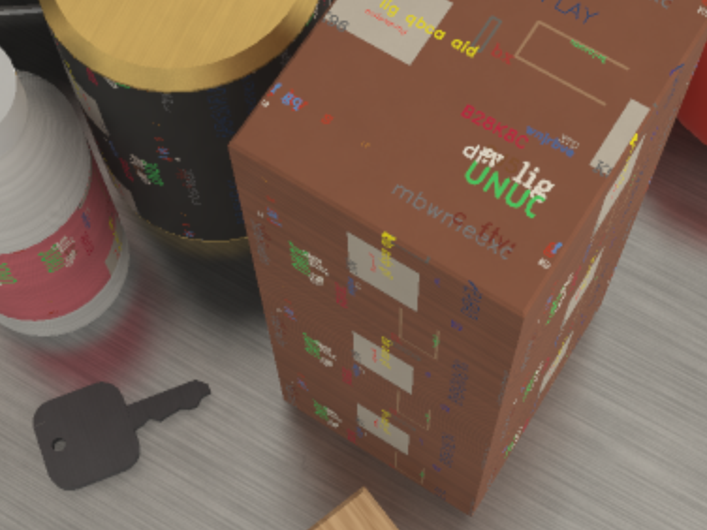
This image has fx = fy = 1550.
(1) Which is more close to camera, the box seen at [457, 173] or the point at [309, 21]?
Solution: the box seen at [457, 173]
(2) Can you tell how far the point at [78, 181] is from the camera? Roughly is fine.
Solution: 40cm
(3) Let me know the depth of the point at [6, 485]. Roughly is fine.
Solution: 45cm
(4) Find the depth of the point at [664, 70]. Roughly is fine.
Solution: 29cm
(5) What distance is the point at [467, 12] from the camera at? Roughly is fine.
Solution: 30cm
(6) Is it the case that the point at [393, 307] is closer to the camera than the point at [350, 421]?
Solution: yes
(7) dist the point at [664, 70] to the point at [393, 307]? Roughly is fine.
Solution: 7cm
